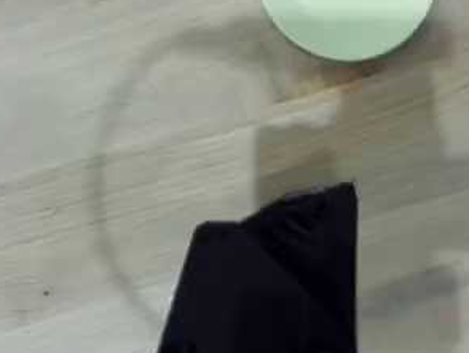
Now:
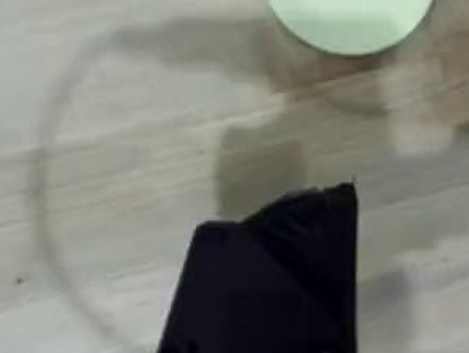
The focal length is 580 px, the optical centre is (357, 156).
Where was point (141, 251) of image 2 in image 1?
[158, 261]
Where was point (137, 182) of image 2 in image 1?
[152, 195]
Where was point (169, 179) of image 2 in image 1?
[182, 191]
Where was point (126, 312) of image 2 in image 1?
[147, 320]
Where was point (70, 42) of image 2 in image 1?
[82, 63]
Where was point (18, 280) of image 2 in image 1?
[45, 293]
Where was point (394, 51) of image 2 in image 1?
[398, 55]
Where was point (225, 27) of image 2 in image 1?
[228, 41]
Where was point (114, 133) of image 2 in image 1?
[127, 148]
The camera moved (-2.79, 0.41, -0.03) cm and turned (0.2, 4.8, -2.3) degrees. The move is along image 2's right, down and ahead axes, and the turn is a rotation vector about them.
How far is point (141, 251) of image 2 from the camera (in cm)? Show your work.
Same point in image 1: (158, 261)
Lens distortion: small
Without the rotation = (158, 261) rotated by (-0.2, -4.8, 2.3) degrees = (98, 257)
Disparity in x = 98 - 141 = -43 px
Pixels from centre = 98 - 357 = -259 px
Depth = (focal length * move right - pixels from centre * move ahead) / disparity = (580 * (-2.79) - (-259) * (-0.03)) / (-43) = (-1618.2 - 7.77) / (-43) = -1625.97 / (-43) = 37.8 cm
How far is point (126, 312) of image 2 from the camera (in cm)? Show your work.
Same point in image 1: (147, 320)
Lens distortion: small
Without the rotation = (147, 320) rotated by (-0.2, -4.8, 2.3) degrees = (83, 318)
Disparity in x = 83 - 126 = -43 px
Pixels from centre = 83 - 357 = -274 px
Depth = (focal length * move right - pixels from centre * move ahead) / disparity = (580 * (-2.79) - (-274) * (-0.03)) / (-43) = (-1618.2 - 8.22) / (-43) = -1626.42 / (-43) = 37.8 cm
